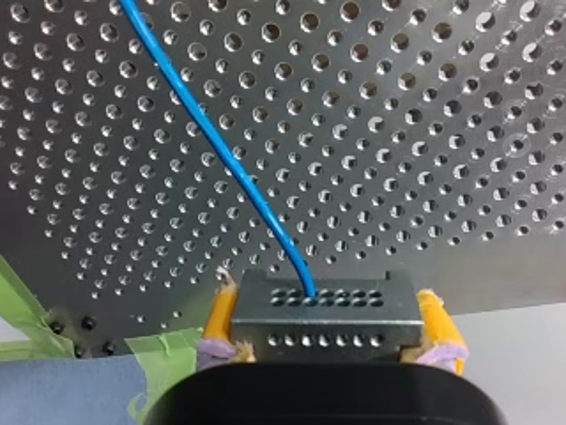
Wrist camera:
By my estimate, the connector at [324, 319] is 12.0 centimetres from the camera.
The distance from the camera to the spot at [322, 262] is 35.4 centimetres.
Measured from the camera, the spot at [550, 335] is 38.0 centimetres away.
Of the spot at [133, 153] and the spot at [404, 84], the camera is farther from the spot at [133, 153].
From the viewpoint of this photo, the spot at [407, 200] is 31.4 centimetres away.
The distance from the camera to the spot at [492, 291] is 34.8 centimetres.
The 3D distance between the connector at [324, 319] and the spot at [191, 206] comes to 23.1 centimetres.
